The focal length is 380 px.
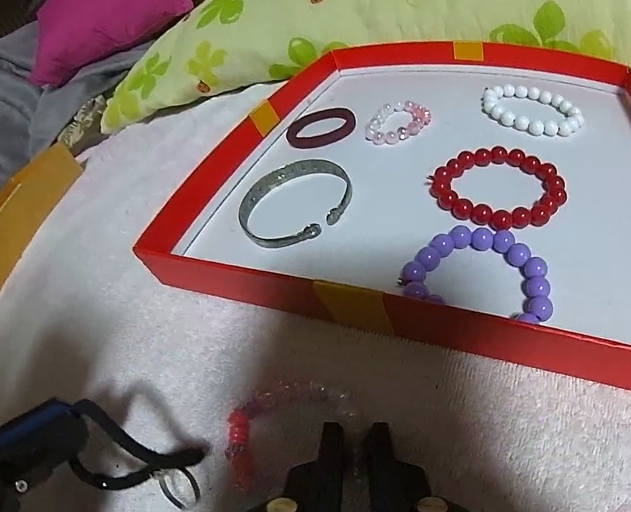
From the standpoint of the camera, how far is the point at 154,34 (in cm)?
65.4

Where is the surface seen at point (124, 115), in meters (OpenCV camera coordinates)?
(-0.276, -0.216, 0.478)

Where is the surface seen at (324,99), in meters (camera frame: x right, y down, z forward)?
(0.005, -0.131, 0.299)

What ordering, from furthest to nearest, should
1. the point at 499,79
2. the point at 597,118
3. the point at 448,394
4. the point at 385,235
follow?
the point at 499,79 > the point at 597,118 > the point at 385,235 > the point at 448,394

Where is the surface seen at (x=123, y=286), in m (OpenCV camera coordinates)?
(-0.124, 0.015, 0.223)

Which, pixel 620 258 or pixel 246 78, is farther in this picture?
pixel 246 78

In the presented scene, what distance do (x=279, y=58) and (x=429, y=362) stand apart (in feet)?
1.175

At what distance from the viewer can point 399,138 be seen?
0.222 meters

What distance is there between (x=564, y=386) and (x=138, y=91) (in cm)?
56.3

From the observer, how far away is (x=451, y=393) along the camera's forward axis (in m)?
0.117

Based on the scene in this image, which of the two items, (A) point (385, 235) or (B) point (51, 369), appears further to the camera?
(B) point (51, 369)

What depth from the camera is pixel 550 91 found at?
232 millimetres

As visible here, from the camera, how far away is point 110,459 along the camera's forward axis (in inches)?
5.65

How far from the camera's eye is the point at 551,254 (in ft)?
0.455

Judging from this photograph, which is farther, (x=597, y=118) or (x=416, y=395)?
(x=597, y=118)

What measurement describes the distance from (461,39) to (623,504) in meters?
0.358

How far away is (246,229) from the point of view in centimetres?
20.4

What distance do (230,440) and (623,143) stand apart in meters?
0.273

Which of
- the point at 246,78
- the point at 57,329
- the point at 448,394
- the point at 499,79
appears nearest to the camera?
the point at 448,394

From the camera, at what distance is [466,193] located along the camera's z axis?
0.574 feet

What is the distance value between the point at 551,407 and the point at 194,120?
16.24 inches

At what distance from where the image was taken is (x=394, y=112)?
25.0 cm

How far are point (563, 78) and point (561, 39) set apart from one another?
0.057 m
